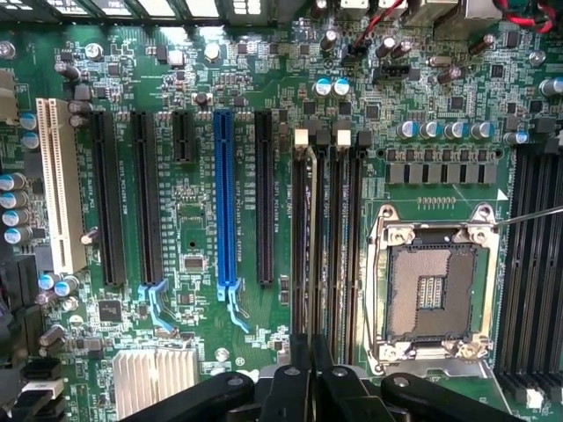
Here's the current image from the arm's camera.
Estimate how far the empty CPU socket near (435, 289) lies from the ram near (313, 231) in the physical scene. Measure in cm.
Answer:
Approximately 8.0 centimeters.
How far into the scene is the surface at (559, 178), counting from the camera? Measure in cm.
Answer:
Approximately 19.0 centimeters.
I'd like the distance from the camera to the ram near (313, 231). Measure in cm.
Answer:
Approximately 18.8 centimeters.
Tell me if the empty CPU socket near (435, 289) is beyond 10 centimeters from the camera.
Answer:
Yes.
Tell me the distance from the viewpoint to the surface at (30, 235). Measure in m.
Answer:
Approximately 0.182 meters.
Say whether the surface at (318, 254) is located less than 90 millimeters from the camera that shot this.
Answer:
No.
